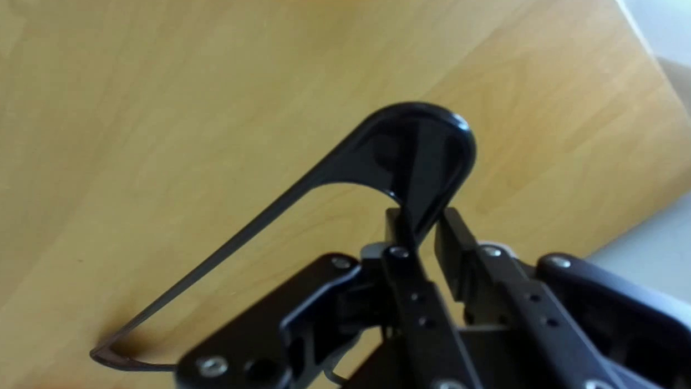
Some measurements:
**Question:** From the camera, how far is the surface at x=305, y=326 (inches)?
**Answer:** 3.9

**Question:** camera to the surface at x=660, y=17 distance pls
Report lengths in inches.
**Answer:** 10.2

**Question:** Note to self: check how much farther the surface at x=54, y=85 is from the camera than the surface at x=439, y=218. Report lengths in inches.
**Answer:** 3.8

